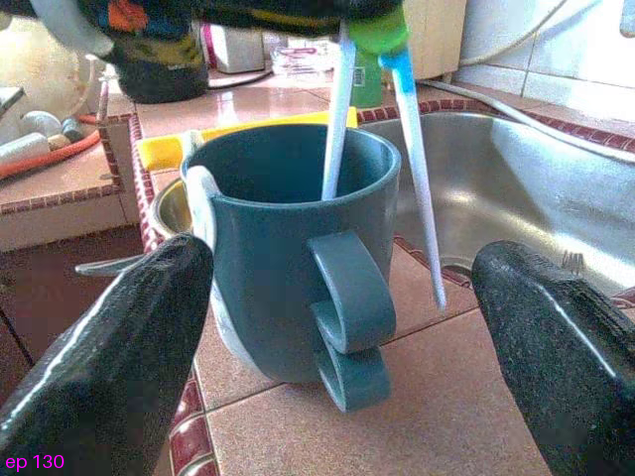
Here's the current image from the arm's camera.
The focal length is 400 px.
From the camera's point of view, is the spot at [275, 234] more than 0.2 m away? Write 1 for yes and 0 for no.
0
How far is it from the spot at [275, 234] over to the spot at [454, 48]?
Roughly 0.643 m.
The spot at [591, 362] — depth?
Roughly 0.060 m.
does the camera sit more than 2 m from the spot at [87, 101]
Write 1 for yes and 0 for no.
0
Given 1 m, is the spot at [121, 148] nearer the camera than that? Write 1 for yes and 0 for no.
1
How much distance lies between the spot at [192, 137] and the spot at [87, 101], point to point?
Roughly 0.928 m.
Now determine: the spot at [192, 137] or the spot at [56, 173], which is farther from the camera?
The spot at [56, 173].
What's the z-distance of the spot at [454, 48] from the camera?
Roughly 0.636 m.
